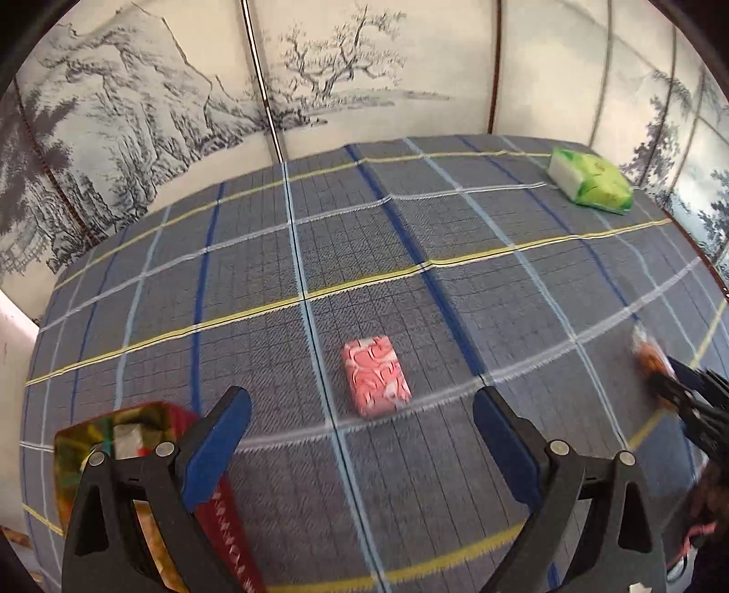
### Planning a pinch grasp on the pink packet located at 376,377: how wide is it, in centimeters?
approx. 3.3 centimeters

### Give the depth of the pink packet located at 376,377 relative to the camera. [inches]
approx. 6.4 inches

